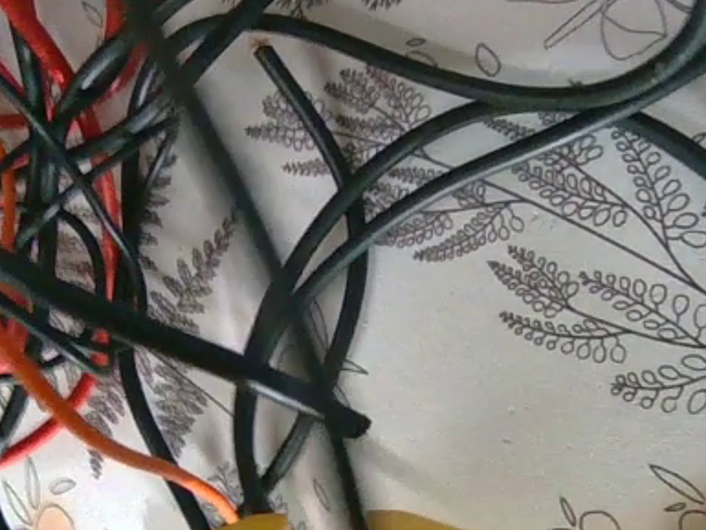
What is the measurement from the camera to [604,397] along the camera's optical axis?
0.103 meters

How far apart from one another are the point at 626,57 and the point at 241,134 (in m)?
0.064

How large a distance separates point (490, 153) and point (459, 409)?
3.9 cm

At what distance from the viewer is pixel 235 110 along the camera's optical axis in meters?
0.127

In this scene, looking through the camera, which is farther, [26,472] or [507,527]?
[26,472]

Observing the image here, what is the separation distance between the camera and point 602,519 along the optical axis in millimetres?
103

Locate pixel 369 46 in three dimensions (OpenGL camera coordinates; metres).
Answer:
(0.003, 0.035, -0.115)

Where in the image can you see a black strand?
[351,518]

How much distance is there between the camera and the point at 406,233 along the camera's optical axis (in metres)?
0.115

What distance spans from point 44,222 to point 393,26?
0.068 m

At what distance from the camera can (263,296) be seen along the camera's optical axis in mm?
124

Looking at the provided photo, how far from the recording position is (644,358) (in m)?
0.101

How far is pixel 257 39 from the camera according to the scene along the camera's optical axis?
12.6 cm

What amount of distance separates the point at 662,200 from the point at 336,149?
0.163 feet

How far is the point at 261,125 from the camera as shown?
0.125 m

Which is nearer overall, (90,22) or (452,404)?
(452,404)

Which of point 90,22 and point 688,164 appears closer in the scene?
point 688,164

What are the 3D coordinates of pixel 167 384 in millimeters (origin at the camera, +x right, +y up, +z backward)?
(-35, -22, -132)
